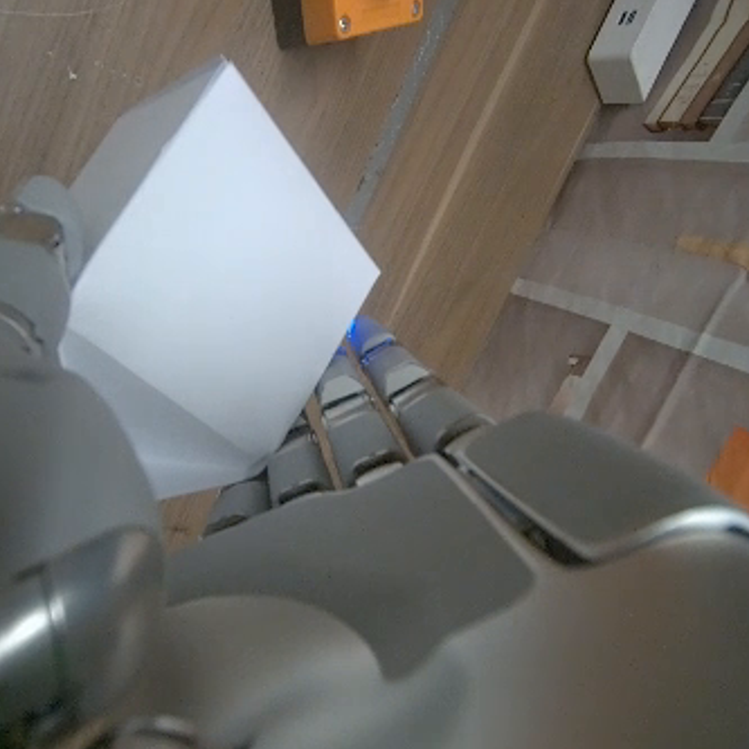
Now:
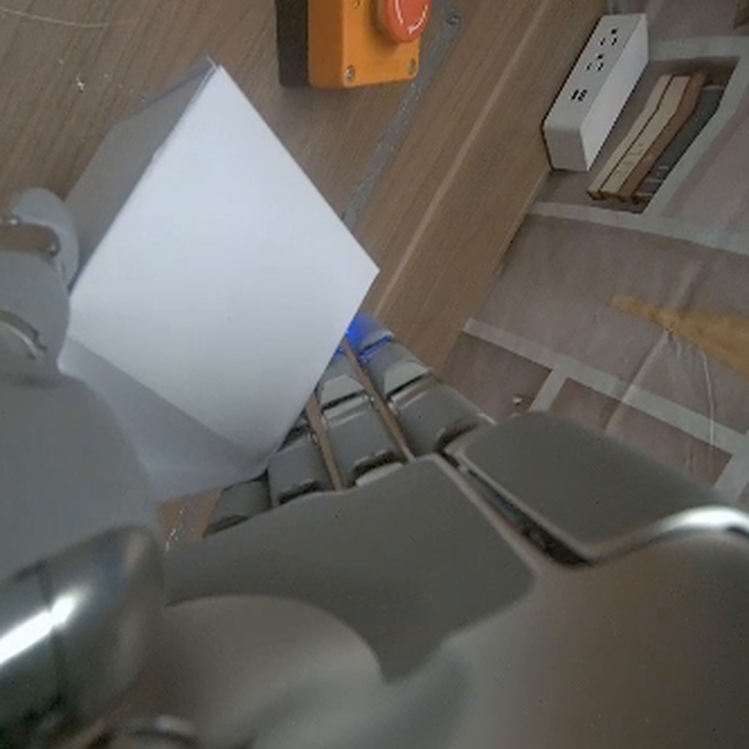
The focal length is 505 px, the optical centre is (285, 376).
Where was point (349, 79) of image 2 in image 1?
[344, 31]
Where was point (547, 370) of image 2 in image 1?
[605, 325]
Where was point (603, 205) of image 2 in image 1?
[664, 137]
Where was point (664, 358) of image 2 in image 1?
[742, 301]
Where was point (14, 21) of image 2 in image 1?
[1, 19]
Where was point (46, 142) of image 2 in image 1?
[45, 136]
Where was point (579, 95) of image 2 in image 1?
[628, 17]
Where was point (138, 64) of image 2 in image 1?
[128, 46]
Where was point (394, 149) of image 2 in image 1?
[413, 104]
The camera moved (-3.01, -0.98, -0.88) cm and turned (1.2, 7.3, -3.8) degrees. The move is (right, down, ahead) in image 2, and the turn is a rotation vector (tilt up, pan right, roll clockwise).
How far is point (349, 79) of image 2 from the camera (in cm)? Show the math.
Match in image 1: (344, 31)
Lens distortion: small, but non-square pixels can throw off triangulation
Depth by eye ≈ 30.8 cm
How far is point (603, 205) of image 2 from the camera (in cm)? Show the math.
Match in image 1: (664, 137)
Lens distortion: small, but non-square pixels can throw off triangulation
Depth by eye ≈ 55.5 cm
